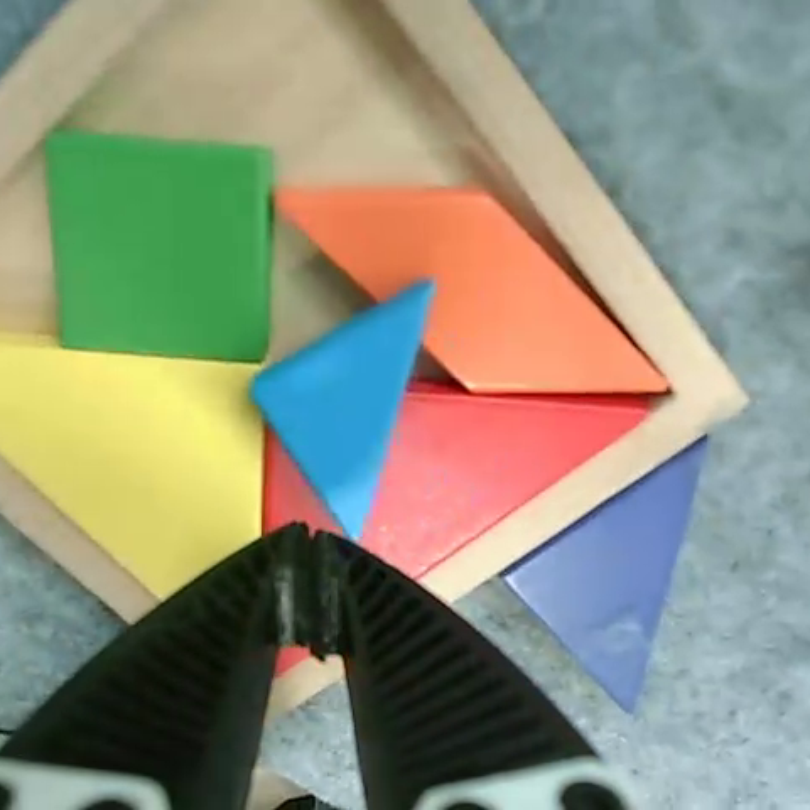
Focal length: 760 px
How wide does the green square near <161, 245> measure in millimetres? Answer: around 36 mm
i need the depth for the yellow triangle near <90, 437>
Report lengths in millimetres. Answer: around 137 mm
How far is the indigo triangle near <613, 567> away from the blue triangle near <343, 397> in millimetres? Answer: around 66 mm
